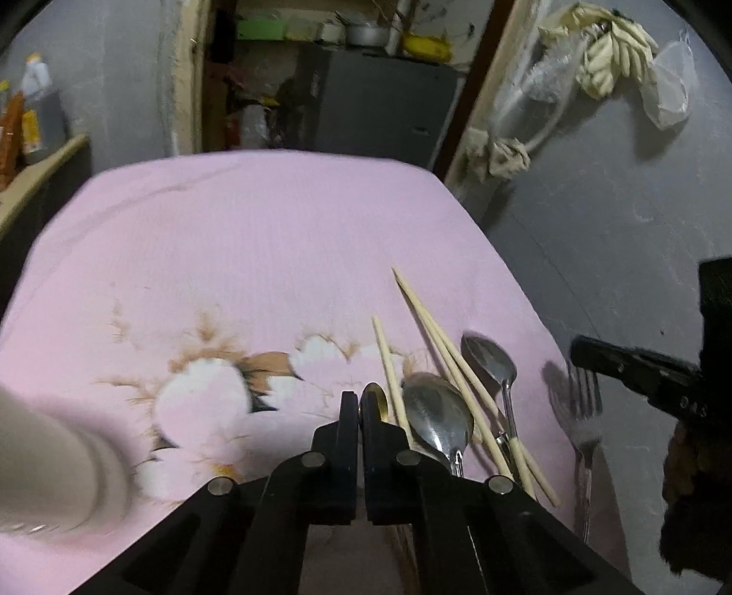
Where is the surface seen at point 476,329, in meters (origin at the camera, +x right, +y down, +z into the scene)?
(0.081, 0.023, 0.207)

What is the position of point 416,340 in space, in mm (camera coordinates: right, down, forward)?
(32, 27, 188)

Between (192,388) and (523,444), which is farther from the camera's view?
(523,444)

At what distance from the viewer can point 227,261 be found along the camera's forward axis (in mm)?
187

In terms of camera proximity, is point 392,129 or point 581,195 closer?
point 581,195

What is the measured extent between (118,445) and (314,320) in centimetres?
13.6

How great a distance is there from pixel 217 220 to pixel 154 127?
48.4 centimetres

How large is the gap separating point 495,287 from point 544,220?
567 mm

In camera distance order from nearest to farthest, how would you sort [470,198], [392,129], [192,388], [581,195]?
[192,388], [581,195], [470,198], [392,129]

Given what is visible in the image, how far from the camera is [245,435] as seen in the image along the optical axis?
0.398ft

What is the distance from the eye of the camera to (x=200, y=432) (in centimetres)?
11.6

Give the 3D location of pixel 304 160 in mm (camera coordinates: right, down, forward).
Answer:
(-68, -157, 310)

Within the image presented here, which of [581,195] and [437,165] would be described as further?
[437,165]

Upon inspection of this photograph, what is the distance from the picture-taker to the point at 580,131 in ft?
1.601

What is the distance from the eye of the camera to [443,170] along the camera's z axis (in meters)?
0.827

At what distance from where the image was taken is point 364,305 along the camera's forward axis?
0.195 metres

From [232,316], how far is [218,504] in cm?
12.4

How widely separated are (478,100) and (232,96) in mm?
1243

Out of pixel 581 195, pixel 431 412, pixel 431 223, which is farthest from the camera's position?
pixel 581 195

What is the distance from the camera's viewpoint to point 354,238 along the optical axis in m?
0.237

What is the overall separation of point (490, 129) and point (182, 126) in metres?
0.685

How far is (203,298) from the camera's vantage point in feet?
0.539

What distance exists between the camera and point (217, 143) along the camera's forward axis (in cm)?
119.2
